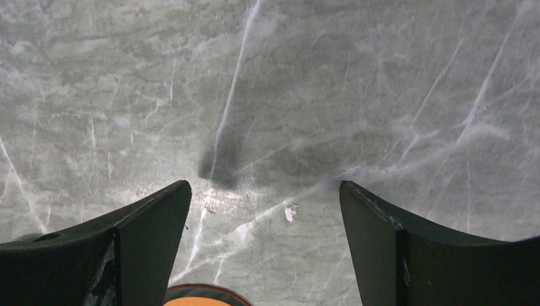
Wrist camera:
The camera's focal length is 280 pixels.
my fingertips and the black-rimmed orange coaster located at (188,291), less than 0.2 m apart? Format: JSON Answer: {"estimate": true}
